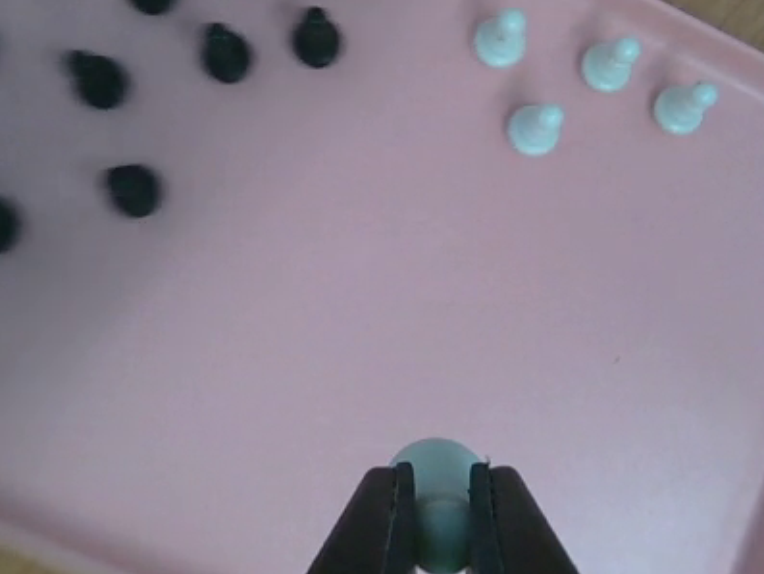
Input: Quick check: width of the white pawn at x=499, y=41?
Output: 1.6 centimeters
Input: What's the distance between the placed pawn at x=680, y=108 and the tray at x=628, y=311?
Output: 6.5 centimeters
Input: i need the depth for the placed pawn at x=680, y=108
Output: 23.4 centimeters
